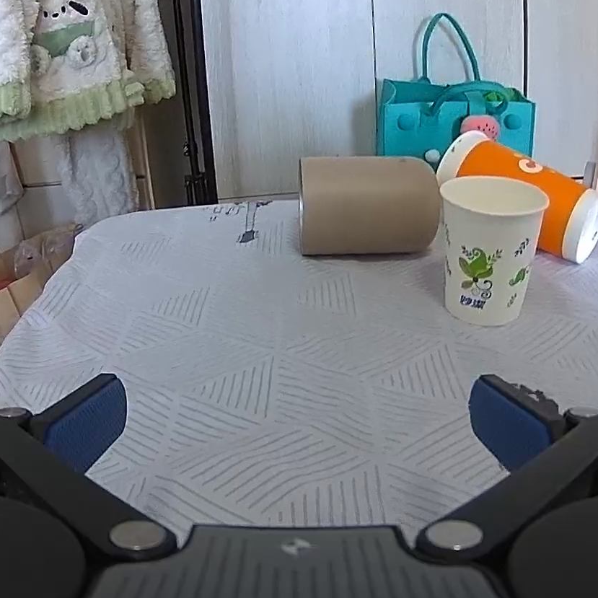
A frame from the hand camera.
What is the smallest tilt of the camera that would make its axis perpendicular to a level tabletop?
roughly 61°
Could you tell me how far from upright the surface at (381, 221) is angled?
roughly 2°
